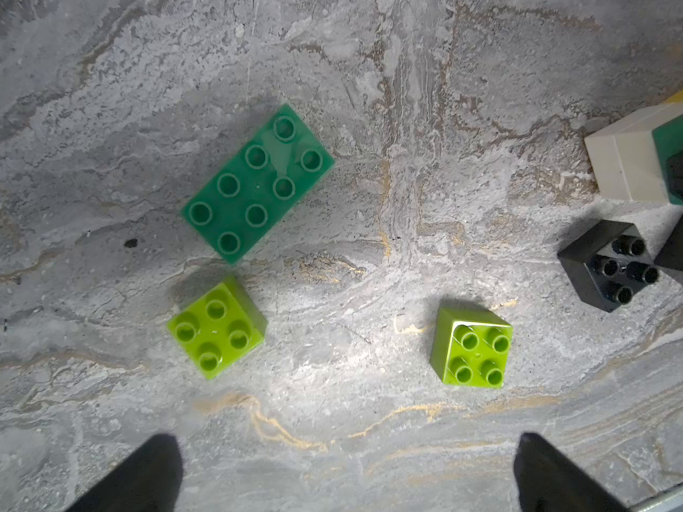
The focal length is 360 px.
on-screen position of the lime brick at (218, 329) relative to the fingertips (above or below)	above
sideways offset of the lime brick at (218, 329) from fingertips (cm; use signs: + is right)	-5.8
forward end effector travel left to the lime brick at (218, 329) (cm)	6.7
